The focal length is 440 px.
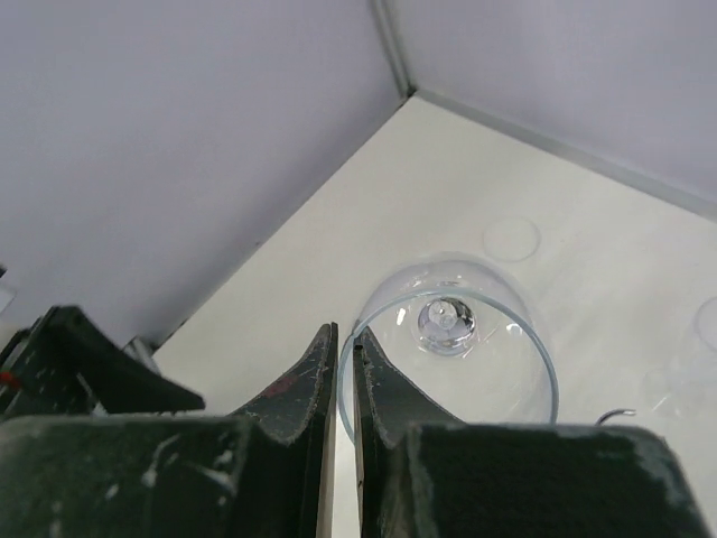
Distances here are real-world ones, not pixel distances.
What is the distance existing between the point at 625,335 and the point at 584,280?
0.087m

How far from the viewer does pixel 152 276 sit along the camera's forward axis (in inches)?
30.28

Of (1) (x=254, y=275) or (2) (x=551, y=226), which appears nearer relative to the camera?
(2) (x=551, y=226)

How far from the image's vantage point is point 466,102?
2.679ft

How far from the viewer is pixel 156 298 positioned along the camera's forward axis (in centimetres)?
80.0

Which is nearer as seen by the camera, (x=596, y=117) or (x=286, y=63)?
(x=596, y=117)

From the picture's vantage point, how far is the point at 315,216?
2.645ft

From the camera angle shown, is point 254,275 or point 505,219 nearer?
point 505,219

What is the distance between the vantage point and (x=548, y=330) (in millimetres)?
573

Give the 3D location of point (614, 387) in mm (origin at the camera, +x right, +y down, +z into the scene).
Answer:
(304, 136, 516)

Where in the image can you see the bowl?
(448, 337)

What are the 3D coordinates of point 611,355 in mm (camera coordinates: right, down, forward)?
(310, 102, 534)

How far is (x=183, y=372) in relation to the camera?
2.425 feet

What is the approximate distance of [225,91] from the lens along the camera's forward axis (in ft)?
2.232

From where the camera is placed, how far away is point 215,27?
62.1 centimetres

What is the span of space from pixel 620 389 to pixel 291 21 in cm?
70.0

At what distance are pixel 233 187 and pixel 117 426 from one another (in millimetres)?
792

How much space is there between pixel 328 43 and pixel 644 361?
0.680 meters
